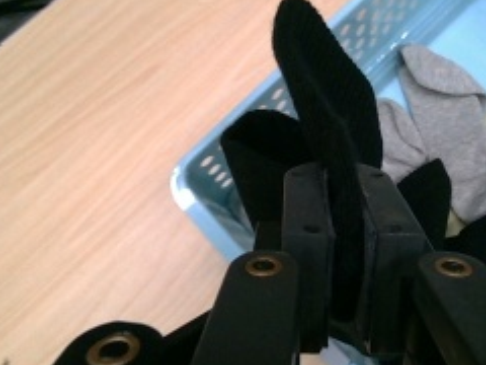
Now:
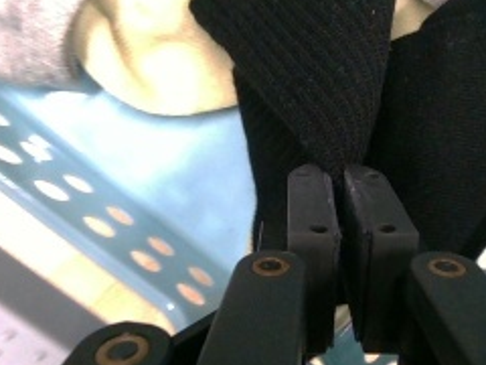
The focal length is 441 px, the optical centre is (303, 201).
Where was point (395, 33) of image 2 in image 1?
[448, 233]
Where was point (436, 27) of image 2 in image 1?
[464, 236]
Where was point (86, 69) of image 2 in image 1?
hidden
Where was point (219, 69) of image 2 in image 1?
hidden
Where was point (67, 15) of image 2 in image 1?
hidden
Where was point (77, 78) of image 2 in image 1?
hidden
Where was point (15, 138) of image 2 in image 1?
hidden
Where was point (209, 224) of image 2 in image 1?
hidden
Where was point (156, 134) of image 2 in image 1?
hidden
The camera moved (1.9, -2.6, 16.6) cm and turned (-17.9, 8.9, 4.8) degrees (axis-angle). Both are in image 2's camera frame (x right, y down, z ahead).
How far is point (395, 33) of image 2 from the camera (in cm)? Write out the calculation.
Same point in image 1: (448, 233)
Lens distortion: small
Without the rotation = (448, 233) rotated by (17.9, -8.9, -4.8) degrees = (374, 85)
Shift in y = 85 − 33 = 52 px
Pixels from centre = 85 − 201 = -116 px
Depth = (focal length × move down − pixels from centre × move ahead) / shift = (441 × (-2.6) − (-116) × 16.6) / 52 = (-1146.6 − (-1925.6)) / 52 = 779 / 52 = 15.0 cm
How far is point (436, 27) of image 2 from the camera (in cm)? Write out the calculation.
Same point in image 1: (464, 236)
Lens distortion: small
Without the rotation = (464, 236) rotated by (17.9, -8.9, -4.8) degrees = (389, 87)
Shift in y = 87 − 27 = 60 px
Pixels from centre = 87 − 201 = -114 px
Depth = (focal length × move down − pixels from centre × move ahead) / shift = (441 × (-2.6) − (-114) × 16.6) / 60 = (-1146.6 − (-1892.4)) / 60 = 745.8 / 60 = 12.4 cm
